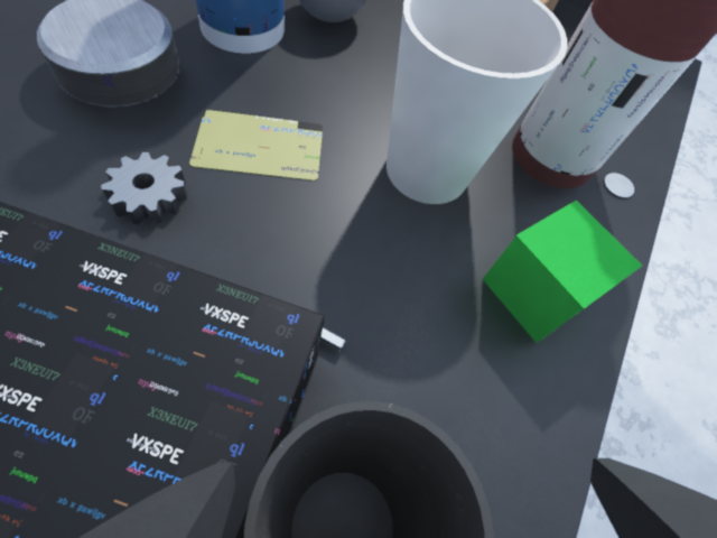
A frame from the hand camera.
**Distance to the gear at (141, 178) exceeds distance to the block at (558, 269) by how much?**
0.043 m

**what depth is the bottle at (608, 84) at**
0.267 m

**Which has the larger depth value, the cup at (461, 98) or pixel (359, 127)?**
Pixel (359, 127)

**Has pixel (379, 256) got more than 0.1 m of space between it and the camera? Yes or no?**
Yes

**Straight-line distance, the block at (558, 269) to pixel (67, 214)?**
0.285 m

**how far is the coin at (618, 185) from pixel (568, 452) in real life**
0.211 m

